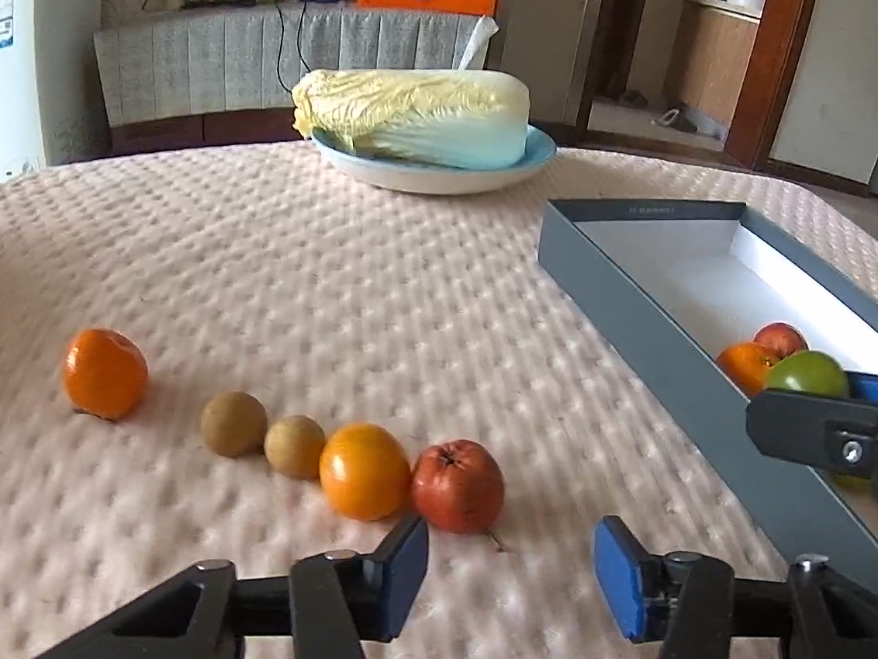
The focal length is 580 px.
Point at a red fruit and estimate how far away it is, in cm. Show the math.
Location: (456, 483)
Edges: (411, 486), (504, 486)
Size in pixels = 504 - 411 = 93 px
True size: about 3.0 cm
Distance = focal length * true size / size in pixels = 580 * 3.0 / 93 = 18.7 cm
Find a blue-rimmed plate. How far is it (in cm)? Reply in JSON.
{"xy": [417, 178], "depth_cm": 38.2}
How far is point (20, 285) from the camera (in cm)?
25.9
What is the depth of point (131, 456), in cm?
19.3
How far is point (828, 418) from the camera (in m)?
0.130
